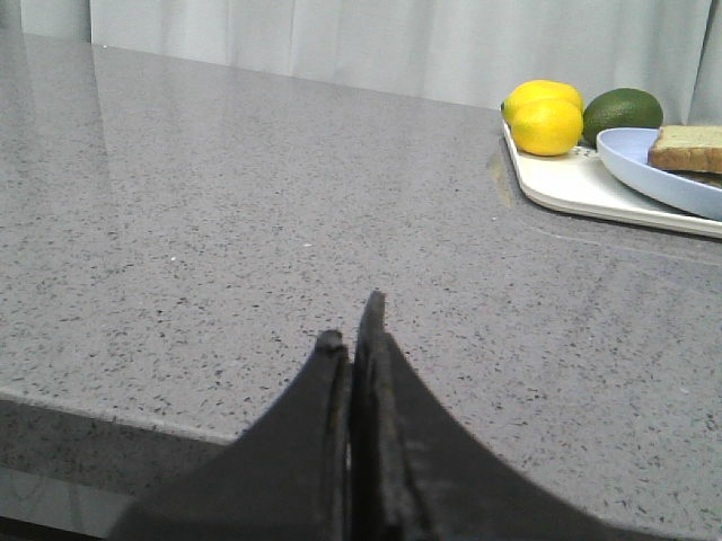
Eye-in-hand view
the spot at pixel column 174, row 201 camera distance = 0.360 metres.
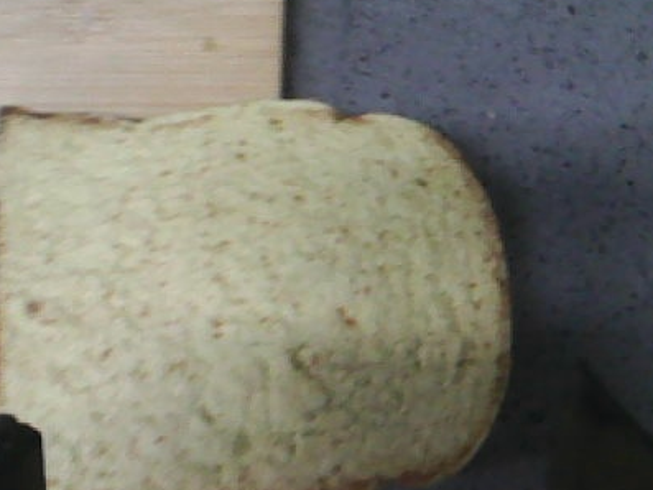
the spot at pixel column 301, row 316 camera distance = 0.222 metres.
